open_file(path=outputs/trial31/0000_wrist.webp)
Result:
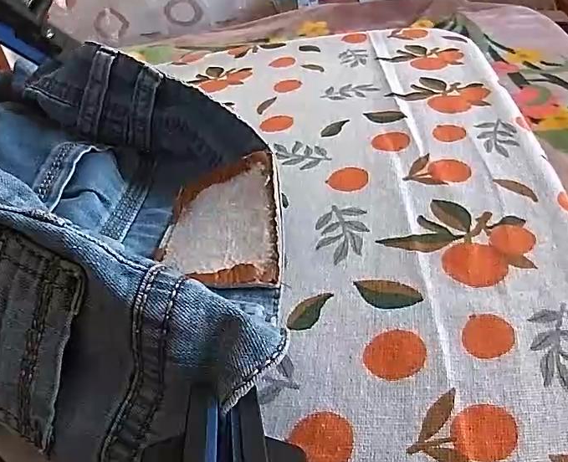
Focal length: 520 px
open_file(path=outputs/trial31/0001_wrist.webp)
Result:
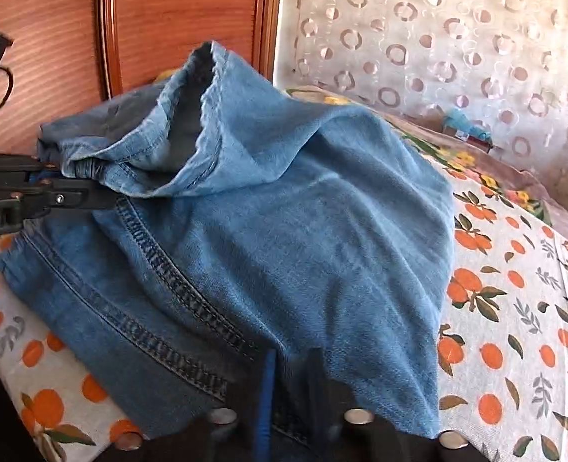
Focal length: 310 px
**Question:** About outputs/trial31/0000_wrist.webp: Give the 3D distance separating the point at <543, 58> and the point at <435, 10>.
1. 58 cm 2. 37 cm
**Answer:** 2.

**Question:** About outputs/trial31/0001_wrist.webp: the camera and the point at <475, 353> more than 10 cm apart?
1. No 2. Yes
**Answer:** 2.

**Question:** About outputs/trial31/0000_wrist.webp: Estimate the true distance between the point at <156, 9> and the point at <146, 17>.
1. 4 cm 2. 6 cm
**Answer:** 2.

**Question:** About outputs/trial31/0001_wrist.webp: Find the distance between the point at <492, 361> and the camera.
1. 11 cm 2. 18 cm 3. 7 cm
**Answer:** 2.

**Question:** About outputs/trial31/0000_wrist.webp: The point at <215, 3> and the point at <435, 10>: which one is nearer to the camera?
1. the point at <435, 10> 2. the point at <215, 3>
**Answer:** 1.

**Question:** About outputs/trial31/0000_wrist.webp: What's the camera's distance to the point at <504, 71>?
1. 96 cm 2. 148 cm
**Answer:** 1.

